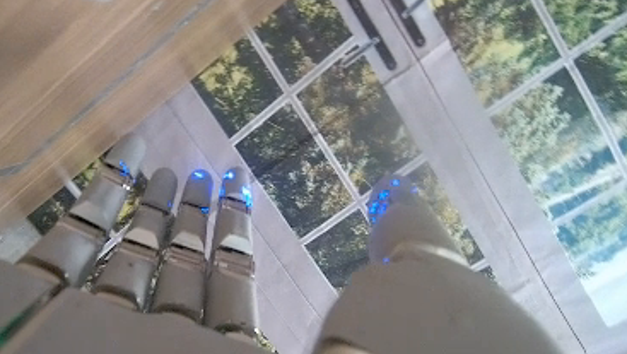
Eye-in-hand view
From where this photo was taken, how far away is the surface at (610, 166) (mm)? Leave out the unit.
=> 665
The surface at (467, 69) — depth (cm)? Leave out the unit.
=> 62.5
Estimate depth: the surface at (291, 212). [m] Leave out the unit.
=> 0.643
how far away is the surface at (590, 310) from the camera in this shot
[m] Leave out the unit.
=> 0.707
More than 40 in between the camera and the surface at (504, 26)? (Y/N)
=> N
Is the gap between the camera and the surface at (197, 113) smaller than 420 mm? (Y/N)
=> N
